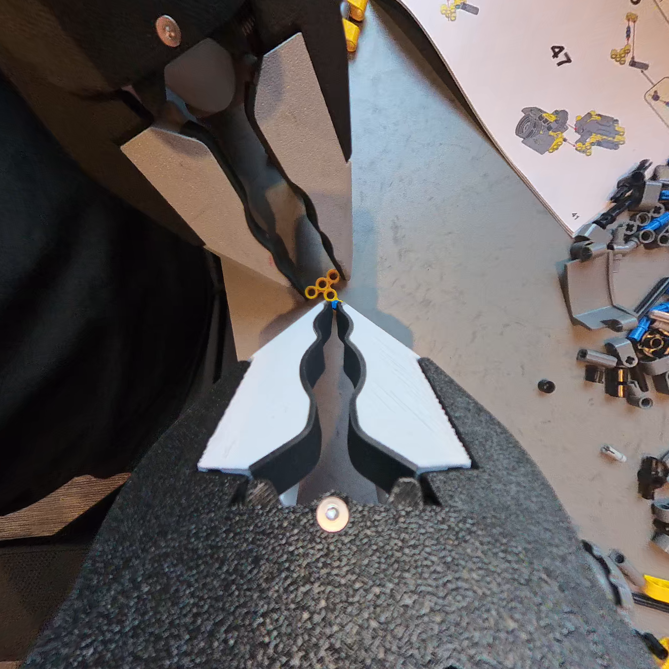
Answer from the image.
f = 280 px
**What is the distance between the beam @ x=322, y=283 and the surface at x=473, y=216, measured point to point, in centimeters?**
9.6 centimeters

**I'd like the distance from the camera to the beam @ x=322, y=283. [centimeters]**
17.0 centimeters

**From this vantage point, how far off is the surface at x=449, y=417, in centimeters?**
7.6 centimeters

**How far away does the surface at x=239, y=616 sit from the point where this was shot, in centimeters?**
4.0 centimeters

